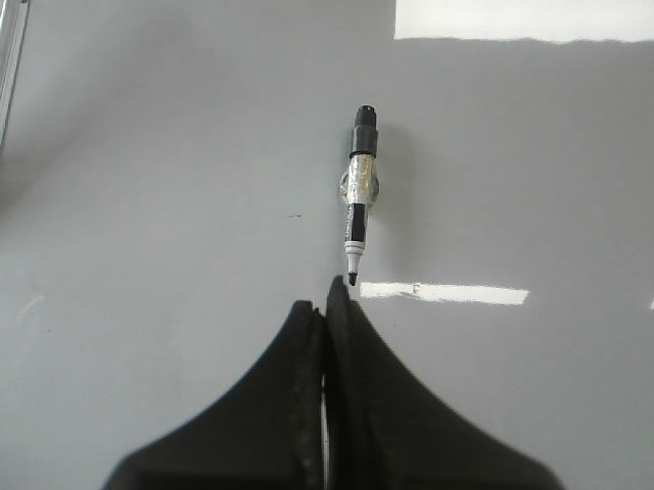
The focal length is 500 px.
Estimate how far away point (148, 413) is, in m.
0.35
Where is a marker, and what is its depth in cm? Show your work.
Location: (360, 184)
Endpoints: (360, 107), (360, 258)
Span in the image = 258 - 107 = 151 px
True span ≈ 11.9 cm
Distance = focal length · true span / span in the image = 500 · 11.9 / 151 = 39.4 cm
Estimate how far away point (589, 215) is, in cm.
38.4
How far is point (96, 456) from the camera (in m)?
0.35
